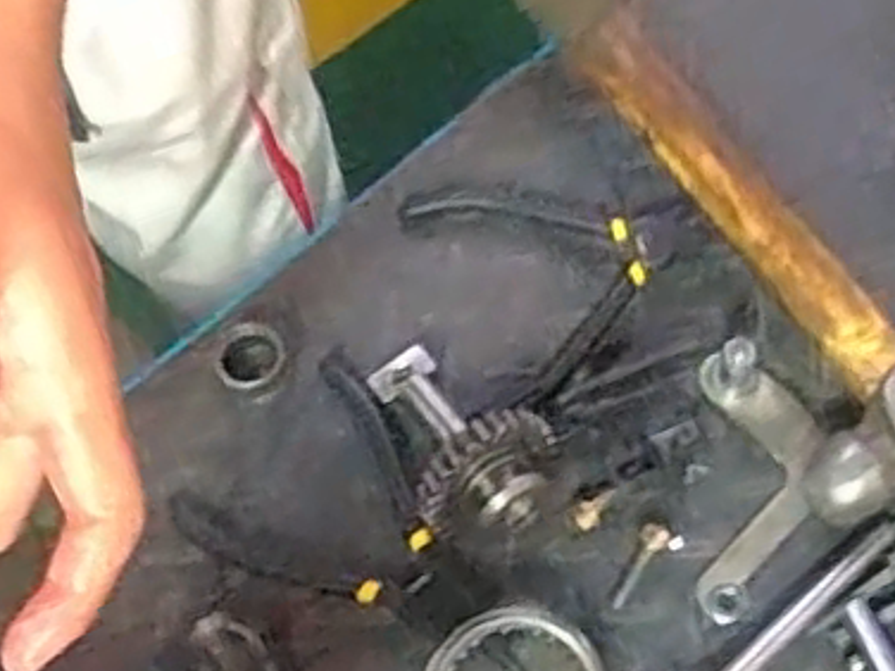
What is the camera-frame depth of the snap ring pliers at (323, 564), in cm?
56.7
